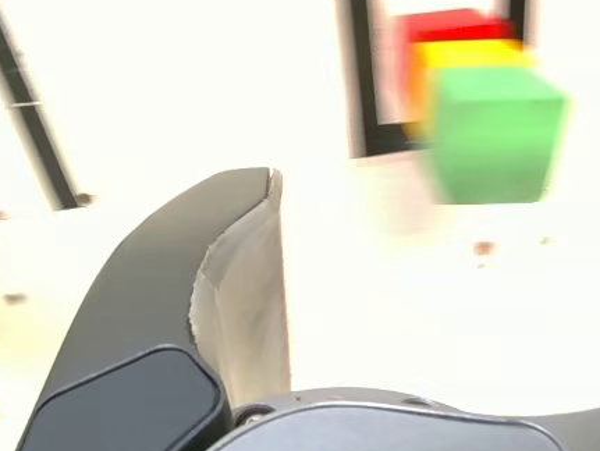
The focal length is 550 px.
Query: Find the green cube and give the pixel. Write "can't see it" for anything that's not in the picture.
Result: (494, 135)
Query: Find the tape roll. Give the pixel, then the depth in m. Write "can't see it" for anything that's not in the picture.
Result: can't see it
